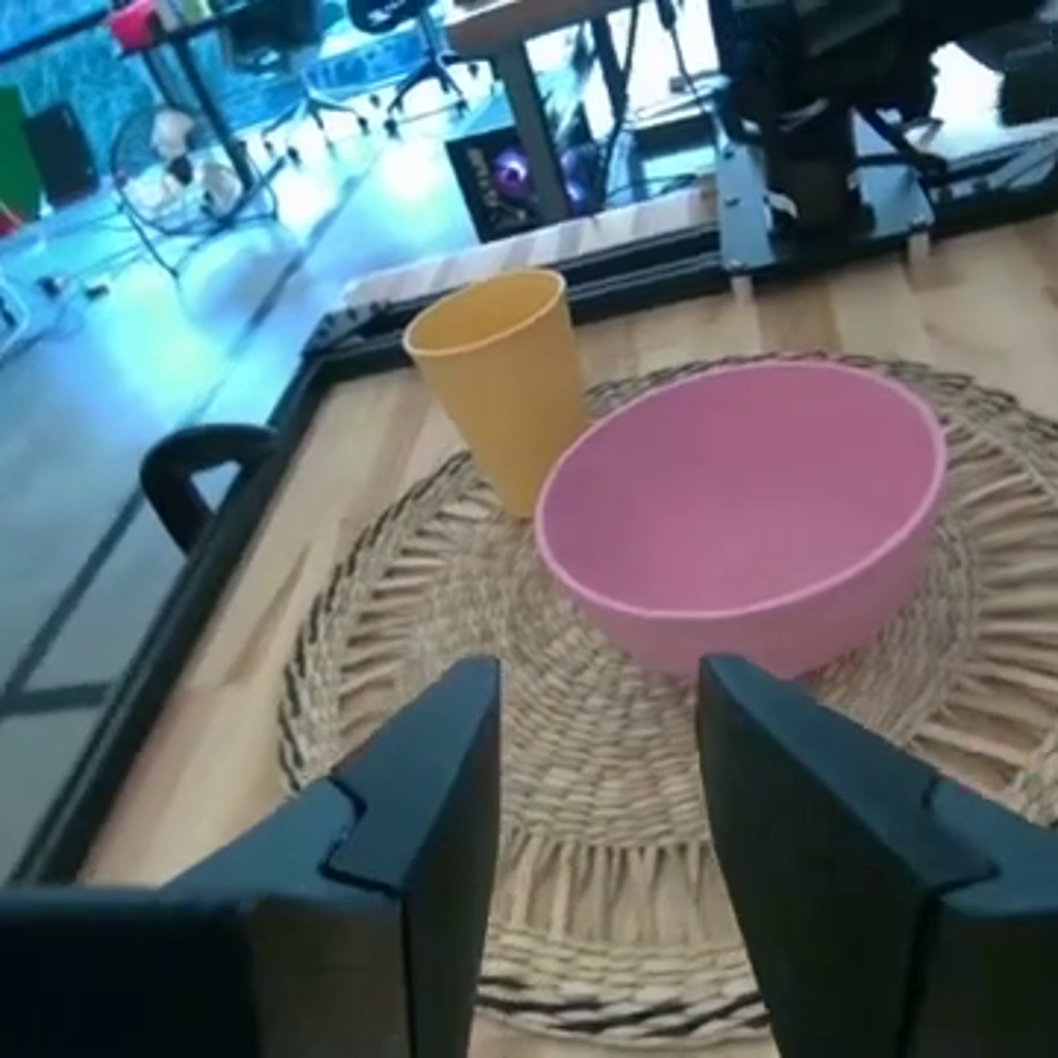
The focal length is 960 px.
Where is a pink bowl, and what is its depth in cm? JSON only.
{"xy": [736, 504], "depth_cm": 42.2}
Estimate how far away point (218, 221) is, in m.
4.286
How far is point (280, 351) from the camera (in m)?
3.097
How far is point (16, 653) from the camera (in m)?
2.243
